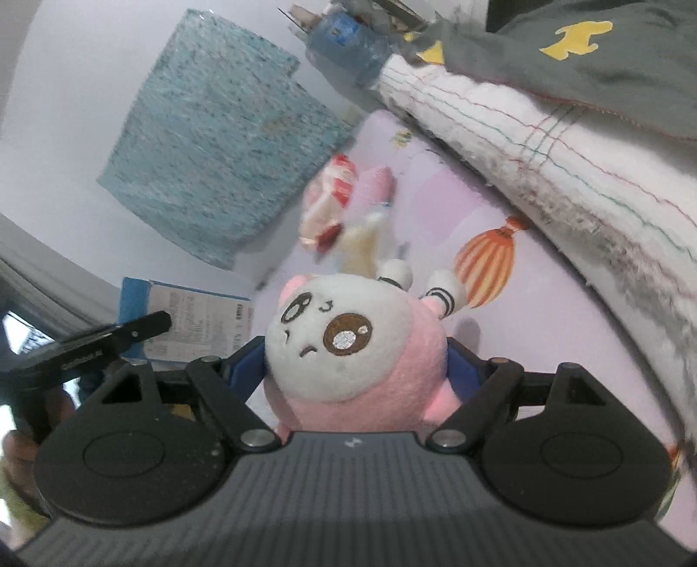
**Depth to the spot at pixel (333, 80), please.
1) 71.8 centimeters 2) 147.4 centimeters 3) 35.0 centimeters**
2

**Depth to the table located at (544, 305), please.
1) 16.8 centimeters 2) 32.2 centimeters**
1

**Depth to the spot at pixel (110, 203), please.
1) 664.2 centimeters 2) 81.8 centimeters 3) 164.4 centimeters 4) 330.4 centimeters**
3

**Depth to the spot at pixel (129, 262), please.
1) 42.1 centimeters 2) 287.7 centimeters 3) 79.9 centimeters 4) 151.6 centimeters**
4

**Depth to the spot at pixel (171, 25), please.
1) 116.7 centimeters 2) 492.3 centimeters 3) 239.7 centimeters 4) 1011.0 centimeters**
1

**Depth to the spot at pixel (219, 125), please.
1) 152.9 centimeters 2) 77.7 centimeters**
1

